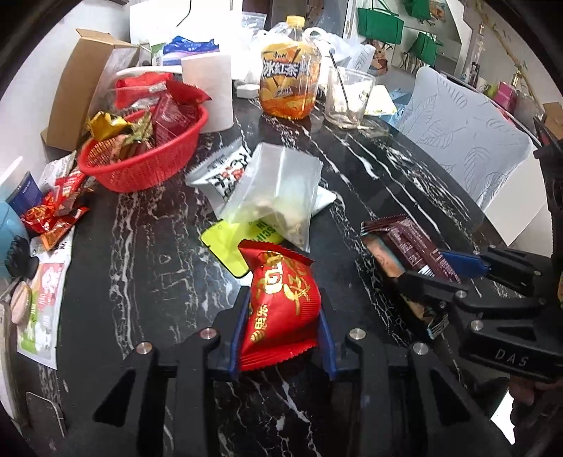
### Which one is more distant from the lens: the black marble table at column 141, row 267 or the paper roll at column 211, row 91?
It's the paper roll.

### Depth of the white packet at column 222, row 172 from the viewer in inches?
The white packet at column 222, row 172 sits about 7.2 in away.

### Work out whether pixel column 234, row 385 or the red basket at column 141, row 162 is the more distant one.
I'd go with the red basket at column 141, row 162.

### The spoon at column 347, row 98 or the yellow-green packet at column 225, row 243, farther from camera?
I think the spoon.

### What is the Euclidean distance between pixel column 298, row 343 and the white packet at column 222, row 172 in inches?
6.0 in or so.

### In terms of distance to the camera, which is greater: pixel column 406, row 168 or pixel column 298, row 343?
Pixel column 406, row 168, by depth.

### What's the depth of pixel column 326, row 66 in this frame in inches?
The depth is 15.7 in.

